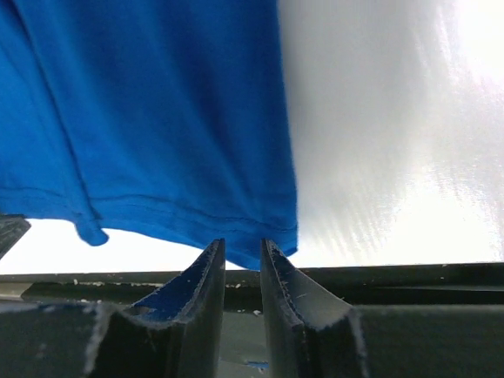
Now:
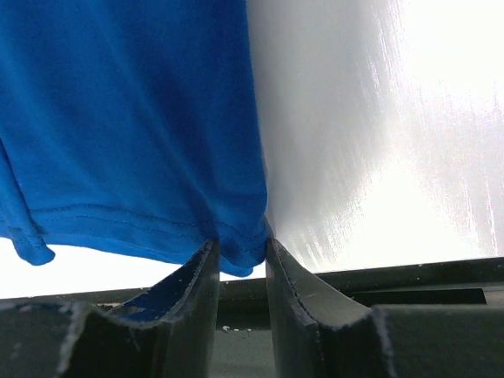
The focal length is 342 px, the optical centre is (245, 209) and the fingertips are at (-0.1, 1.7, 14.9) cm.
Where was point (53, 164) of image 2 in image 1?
[111, 159]
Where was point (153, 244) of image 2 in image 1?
[190, 234]
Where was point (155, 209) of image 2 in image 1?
[195, 202]
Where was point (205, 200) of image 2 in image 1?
[239, 197]
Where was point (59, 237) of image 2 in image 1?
[113, 222]
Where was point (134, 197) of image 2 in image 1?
[178, 190]
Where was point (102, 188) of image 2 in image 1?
[151, 181]
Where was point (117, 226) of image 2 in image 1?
[162, 215]
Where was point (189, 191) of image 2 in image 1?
[225, 188]
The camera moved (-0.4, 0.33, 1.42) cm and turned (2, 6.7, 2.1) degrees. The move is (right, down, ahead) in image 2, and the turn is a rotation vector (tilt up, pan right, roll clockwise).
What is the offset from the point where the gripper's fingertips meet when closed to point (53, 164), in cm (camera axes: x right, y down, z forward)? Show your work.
Same point in image 1: (111, 159)
Lens distortion: small
Without the rotation = (111, 159) rotated by (-2, -6.7, -2.1) degrees = (61, 175)
Shift in y = 175 − 164 = 11 px
Pixels from centre = 175 − 209 = -34 px
Depth = (focal length × move down − pixels from centre × move ahead) ÷ shift = (342 × 0.33 − (-34) × 1.42) ÷ 11 = (112.86 − (-48.28)) ÷ 11 = 161.14 ÷ 11 = 14.6 cm
Right of the camera = (x − centre x) × depth ÷ focal length = (53 − 245) × 14.6 ÷ 342 = -8.2 cm
Down from the camera = (y − centre y) × depth ÷ focal length = (164 − 209) × 14.6 ÷ 342 = -1.9 cm
From the fingertips = (right, down, depth) − fingertips = (-8.2, -1.9, 14.6) − (-0.1, 1.7, 14.9) = (-8.1, -3.6, -0.3) cm
If I closed now, would that point be between the fingertips? no
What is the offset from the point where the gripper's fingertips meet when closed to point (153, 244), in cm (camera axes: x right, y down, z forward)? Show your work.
Same point in image 1: (190, 234)
Lens distortion: small
Without the rotation = (190, 234) rotated by (-2, -6.7, -2.1) degrees = (149, 250)
Shift in y = 250 − 244 = 6 px, too small to triangulate
Depth ≈ 15.4 cm
Right of the camera = (x − centre x) × depth ÷ focal length = (153 − 245) × 15.4 ÷ 342 = -4.1 cm
Down from the camera = (y − centre y) × depth ÷ focal length = (244 − 209) × 15.4 ÷ 342 = 1.6 cm
From the fingertips = (right, down, depth) − fingertips = (-4.1, 1.6, 15.4) − (-0.1, 1.7, 14.9) = (-4.0, -0.1, 0.5) cm
If I closed now, would that point be between the fingertips? maybe
